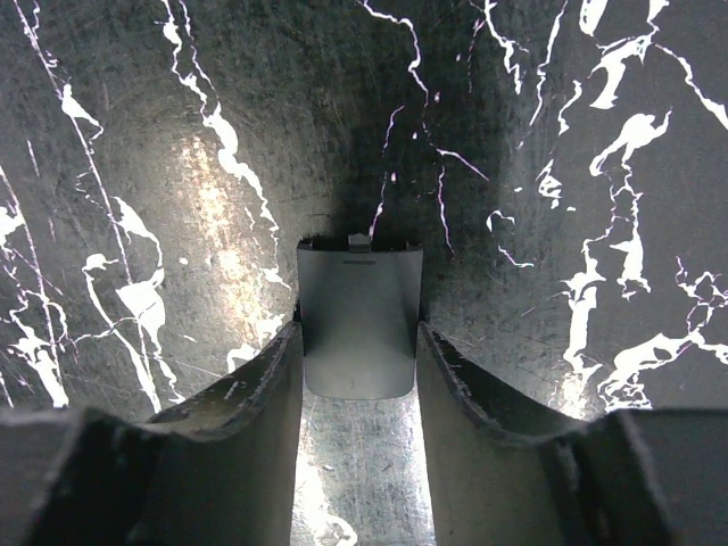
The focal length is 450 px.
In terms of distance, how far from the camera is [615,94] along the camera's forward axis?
119mm

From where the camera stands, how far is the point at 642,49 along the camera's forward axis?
11.4 cm

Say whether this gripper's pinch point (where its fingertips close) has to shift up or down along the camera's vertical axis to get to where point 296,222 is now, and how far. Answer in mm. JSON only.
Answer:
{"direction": "up", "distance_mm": 36}

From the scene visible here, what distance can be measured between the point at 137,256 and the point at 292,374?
7.5cm

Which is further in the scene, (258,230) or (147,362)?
(147,362)

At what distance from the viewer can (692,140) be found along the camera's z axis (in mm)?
123

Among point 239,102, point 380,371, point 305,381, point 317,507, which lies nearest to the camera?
point 305,381

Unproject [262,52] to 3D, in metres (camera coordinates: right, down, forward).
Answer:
(-0.028, -0.058, 0.115)

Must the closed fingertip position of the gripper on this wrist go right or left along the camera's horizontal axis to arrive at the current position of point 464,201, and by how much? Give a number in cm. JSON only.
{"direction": "right", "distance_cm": 3.0}

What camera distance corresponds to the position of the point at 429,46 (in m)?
0.11

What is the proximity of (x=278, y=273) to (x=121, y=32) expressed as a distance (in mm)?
77

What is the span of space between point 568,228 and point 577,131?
0.03m

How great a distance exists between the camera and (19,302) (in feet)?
0.48

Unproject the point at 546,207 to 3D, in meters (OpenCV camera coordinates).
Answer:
(0.053, -0.021, 0.132)

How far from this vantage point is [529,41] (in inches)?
4.45

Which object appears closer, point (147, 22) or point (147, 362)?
point (147, 22)

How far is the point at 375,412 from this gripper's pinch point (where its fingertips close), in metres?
0.04

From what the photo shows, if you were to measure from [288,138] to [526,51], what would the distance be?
0.219 feet

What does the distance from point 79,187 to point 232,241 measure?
47 millimetres

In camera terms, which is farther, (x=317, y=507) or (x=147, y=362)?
(x=317, y=507)

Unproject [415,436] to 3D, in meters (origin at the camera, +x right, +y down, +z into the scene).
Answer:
(0.011, 0.036, 0.101)

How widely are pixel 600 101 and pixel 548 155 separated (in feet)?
0.06

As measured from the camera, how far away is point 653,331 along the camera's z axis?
0.15 meters

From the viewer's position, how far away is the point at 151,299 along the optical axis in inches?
5.79

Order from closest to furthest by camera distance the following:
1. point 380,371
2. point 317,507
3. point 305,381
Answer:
point 305,381 < point 380,371 < point 317,507

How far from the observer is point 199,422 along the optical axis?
7.2 cm

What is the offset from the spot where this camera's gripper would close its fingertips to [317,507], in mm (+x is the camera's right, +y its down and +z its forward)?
(-20, 79, 41)
